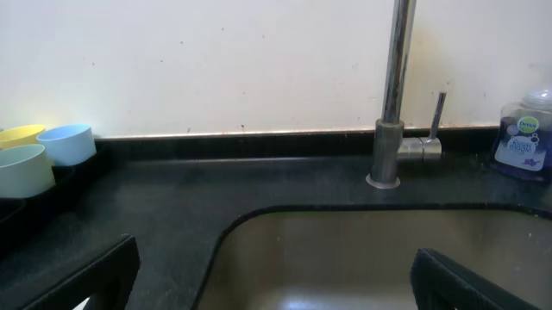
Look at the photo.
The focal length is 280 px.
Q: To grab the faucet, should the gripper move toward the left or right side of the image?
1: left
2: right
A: 2
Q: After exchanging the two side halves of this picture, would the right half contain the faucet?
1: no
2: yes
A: 1
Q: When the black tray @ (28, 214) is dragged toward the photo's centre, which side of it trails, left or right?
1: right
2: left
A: 2
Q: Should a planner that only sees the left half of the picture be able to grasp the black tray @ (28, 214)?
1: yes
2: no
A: 1
